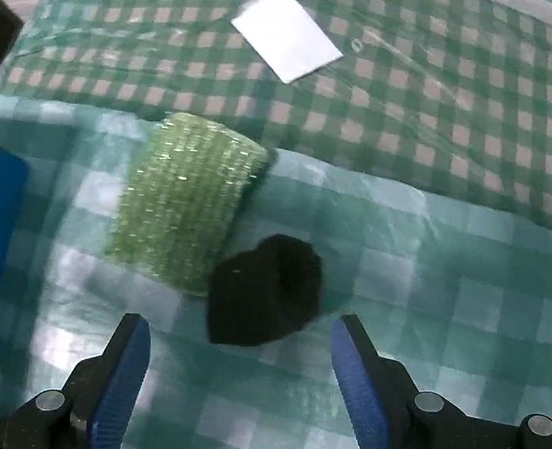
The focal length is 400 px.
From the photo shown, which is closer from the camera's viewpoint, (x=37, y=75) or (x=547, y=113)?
(x=547, y=113)

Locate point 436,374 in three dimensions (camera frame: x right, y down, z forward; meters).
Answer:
(0.101, 0.092, 0.225)

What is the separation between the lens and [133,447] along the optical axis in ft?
0.756

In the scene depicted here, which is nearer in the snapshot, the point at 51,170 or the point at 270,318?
the point at 270,318

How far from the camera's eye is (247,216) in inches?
10.01

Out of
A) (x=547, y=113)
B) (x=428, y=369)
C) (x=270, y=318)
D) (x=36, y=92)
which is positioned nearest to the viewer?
(x=270, y=318)

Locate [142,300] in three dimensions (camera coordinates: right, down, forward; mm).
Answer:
(-87, 50, 249)

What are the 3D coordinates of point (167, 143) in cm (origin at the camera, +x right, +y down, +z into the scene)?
(-6.8, -5.1, 24.4)

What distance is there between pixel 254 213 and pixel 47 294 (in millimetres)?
162

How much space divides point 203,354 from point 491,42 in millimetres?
694

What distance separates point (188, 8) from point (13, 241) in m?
0.598

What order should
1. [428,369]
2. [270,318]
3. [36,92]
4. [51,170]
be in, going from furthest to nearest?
[36,92] > [51,170] > [428,369] > [270,318]

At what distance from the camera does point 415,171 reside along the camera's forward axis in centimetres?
57.5

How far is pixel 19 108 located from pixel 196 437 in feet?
0.980

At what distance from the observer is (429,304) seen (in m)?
0.234

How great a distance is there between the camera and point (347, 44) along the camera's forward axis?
0.621 m

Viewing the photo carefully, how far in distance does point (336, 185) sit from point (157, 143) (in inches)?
4.63

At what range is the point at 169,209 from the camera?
0.782ft

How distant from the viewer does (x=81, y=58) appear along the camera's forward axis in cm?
67.9

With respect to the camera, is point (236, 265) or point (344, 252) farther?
point (344, 252)

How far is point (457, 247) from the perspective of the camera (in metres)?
0.239

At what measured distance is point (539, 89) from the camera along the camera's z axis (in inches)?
22.68

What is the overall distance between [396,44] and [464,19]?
0.152m
